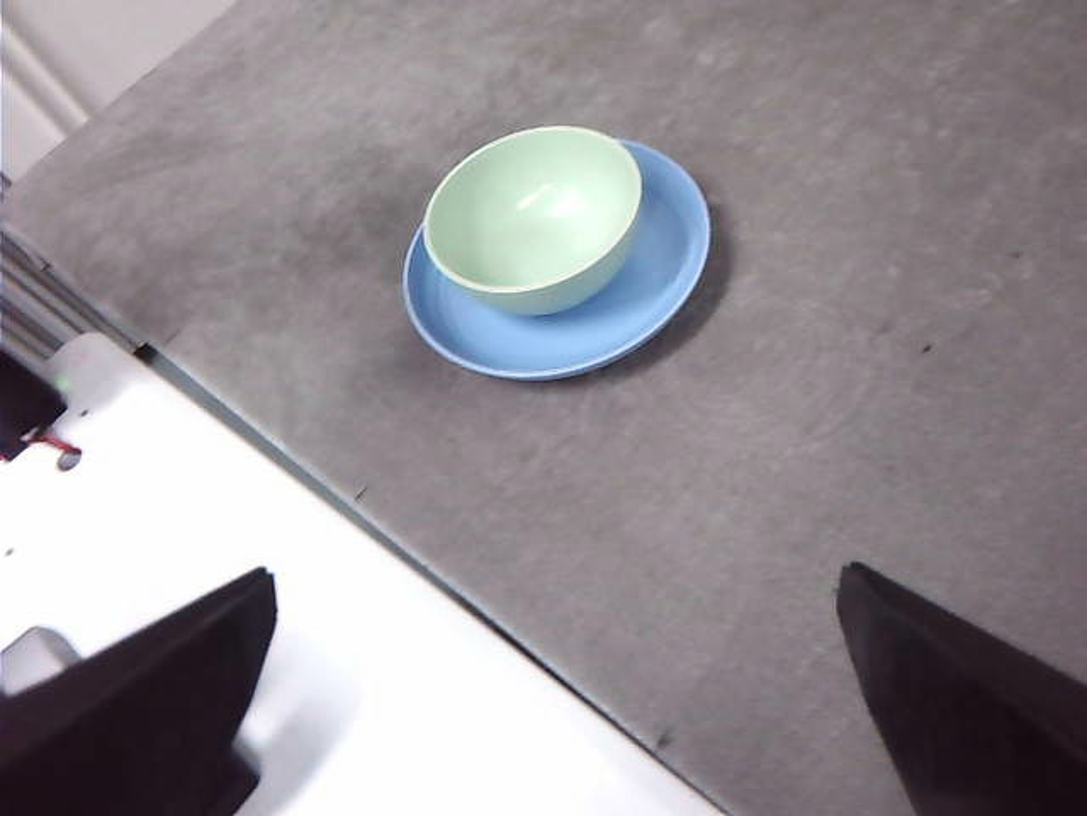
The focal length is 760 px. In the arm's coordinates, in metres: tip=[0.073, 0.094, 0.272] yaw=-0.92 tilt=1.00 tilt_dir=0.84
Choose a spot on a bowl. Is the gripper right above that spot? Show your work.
Bowl: at (530, 220)
Going straight down, the gripper lands at: (722, 810)
Offset right in the image ~ -0.085 m
Offset up in the image ~ 0.355 m
Image right, in the arm's axes = (cos(yaw), sin(yaw)) = (cos(-0.92), sin(-0.92)) = (0.606, -0.796)
Image up, in the arm's axes = (-sin(yaw), cos(yaw)) = (0.796, 0.606)
Move = offset right * image right + offset up * image up = -0.085 * (0.606, -0.796) + 0.355 * (0.796, 0.606) = (0.231, 0.283) m
New position = tip + move = (0.073, 0.094) + (0.231, 0.283) = (0.304, 0.377) m
Length of the move = sqrt(0.231**2 + 0.283**2) = 0.365 m
Lined up (within 0.02 m)? 0.365 >= 0.02, so no
